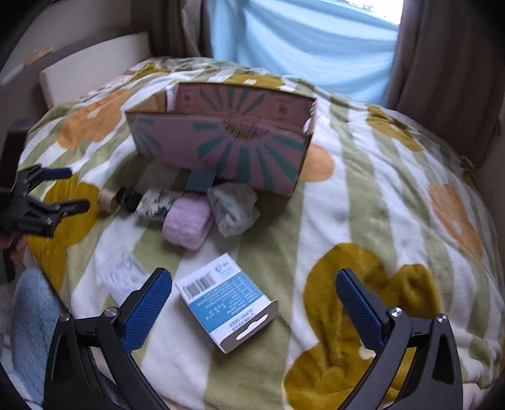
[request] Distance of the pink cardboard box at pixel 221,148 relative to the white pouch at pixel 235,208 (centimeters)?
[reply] About 9.0 centimeters, straight-line.
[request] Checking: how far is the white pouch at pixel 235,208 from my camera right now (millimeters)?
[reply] Estimated at 227 millimeters.
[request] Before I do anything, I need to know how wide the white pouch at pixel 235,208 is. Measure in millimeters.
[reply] Close to 62 millimeters.
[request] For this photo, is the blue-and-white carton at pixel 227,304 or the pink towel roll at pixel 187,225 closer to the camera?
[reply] The nearer one is the blue-and-white carton.
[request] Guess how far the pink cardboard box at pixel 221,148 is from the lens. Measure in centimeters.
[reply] 25.2 centimeters or so.
